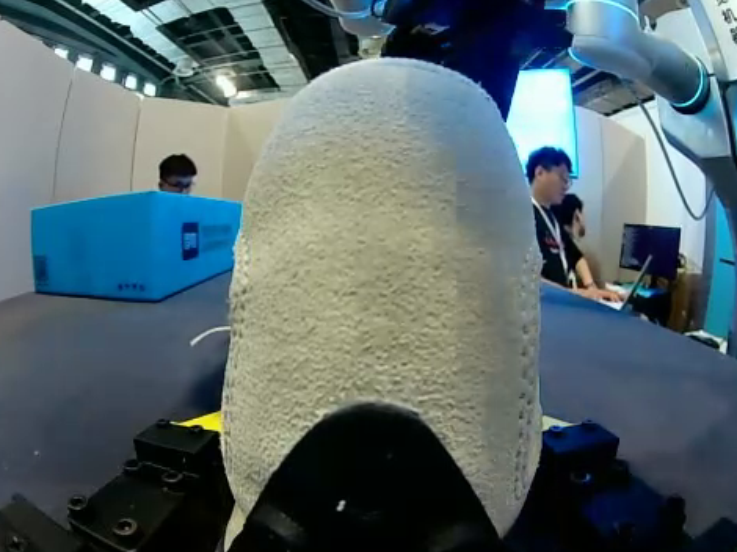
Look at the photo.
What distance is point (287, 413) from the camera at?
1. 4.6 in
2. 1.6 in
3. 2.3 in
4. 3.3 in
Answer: 3. 2.3 in
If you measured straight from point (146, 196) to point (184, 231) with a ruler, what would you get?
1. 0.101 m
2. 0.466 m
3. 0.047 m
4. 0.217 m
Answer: 1. 0.101 m
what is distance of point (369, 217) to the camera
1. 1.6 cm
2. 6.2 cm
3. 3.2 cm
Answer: 2. 6.2 cm
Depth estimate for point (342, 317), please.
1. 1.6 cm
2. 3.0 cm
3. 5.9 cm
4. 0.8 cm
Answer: 3. 5.9 cm
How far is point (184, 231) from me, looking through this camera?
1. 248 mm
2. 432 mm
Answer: 2. 432 mm
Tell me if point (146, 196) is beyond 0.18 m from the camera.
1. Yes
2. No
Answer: 1. Yes
